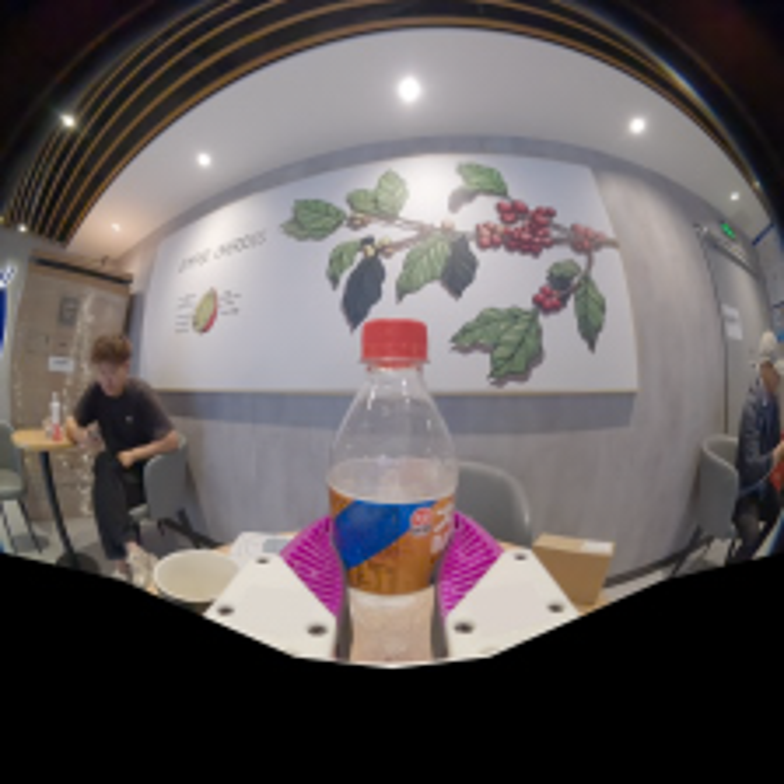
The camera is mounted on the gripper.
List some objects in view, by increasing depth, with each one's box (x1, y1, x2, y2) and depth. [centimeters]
- brown cardboard box: [532, 536, 616, 612], 28.7 cm
- gray chair: [455, 462, 532, 546], 102.7 cm
- gray chair: [130, 434, 200, 546], 127.7 cm
- coffee plant wall picture: [280, 161, 620, 385], 128.4 cm

